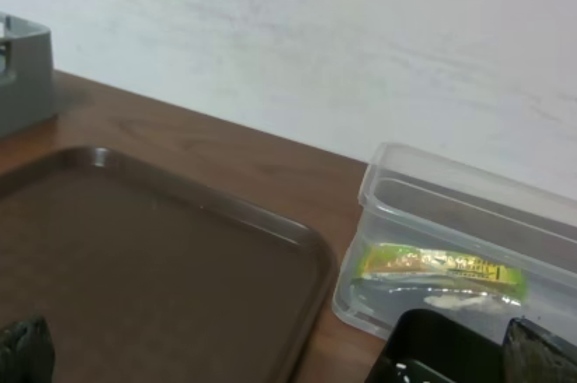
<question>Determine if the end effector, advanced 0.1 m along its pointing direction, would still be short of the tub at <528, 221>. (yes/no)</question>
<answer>Yes.</answer>
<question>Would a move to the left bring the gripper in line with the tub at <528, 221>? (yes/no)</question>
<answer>No.</answer>
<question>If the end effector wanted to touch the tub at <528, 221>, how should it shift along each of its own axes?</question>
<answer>0.216 m to the right, then 0.110 m down, then 0.265 m forward.</answer>
